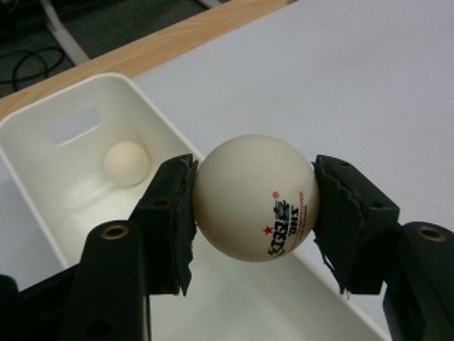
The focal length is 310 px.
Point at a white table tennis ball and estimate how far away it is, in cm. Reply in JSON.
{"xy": [126, 162], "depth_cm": 26.6}
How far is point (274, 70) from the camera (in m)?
0.385
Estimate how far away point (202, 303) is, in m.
0.230
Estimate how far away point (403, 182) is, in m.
0.291
